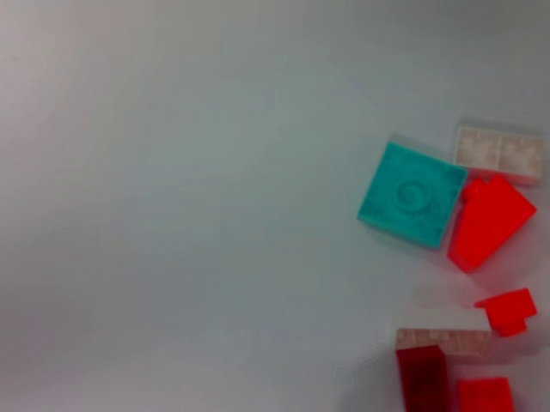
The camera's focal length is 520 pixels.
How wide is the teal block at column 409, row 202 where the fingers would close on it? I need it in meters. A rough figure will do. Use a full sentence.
The real width of the teal block at column 409, row 202 is roughly 0.03 m.
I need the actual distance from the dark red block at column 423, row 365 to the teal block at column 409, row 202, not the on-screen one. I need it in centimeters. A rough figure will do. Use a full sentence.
The vector from the dark red block at column 423, row 365 to the teal block at column 409, row 202 has a length of 6 cm.
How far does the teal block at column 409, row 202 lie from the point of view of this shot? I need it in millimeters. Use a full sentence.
The range from the camera to the teal block at column 409, row 202 is 196 mm.
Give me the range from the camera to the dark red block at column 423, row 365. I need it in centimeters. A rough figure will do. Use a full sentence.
The estimated depth of the dark red block at column 423, row 365 from the camera is 18 cm.
